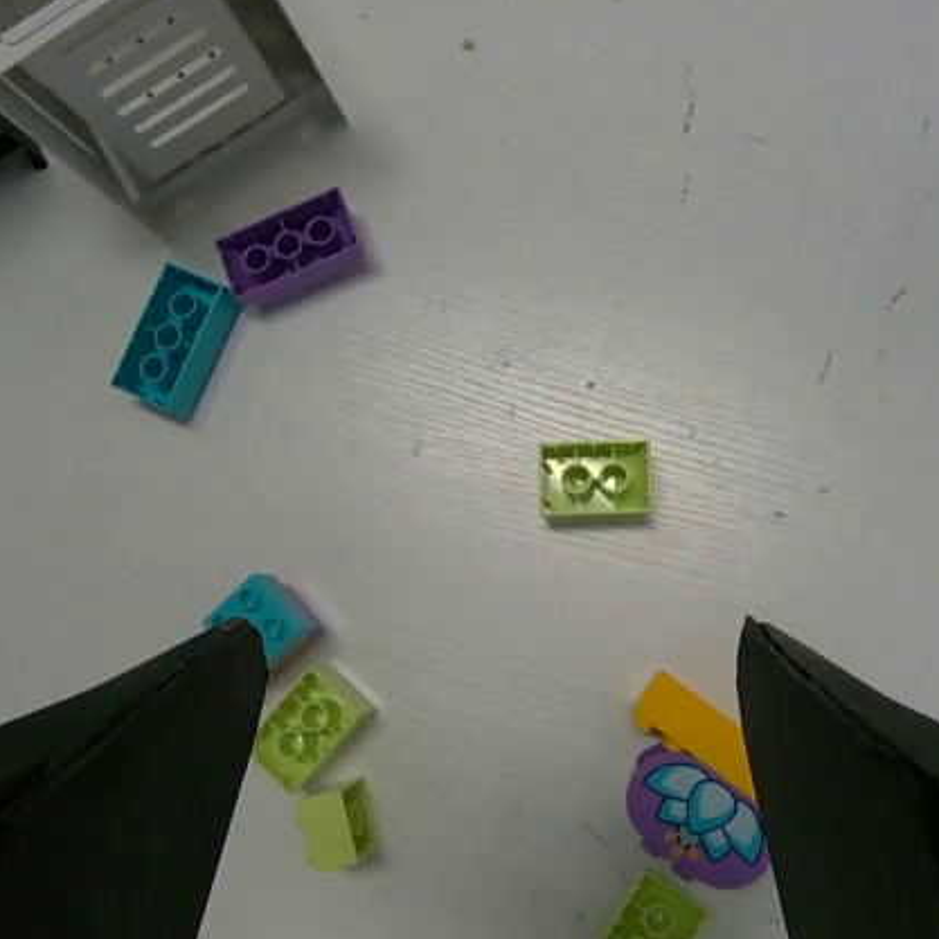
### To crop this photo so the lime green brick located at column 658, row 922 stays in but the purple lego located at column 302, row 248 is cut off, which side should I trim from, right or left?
left

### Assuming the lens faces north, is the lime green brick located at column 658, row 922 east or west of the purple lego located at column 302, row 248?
east

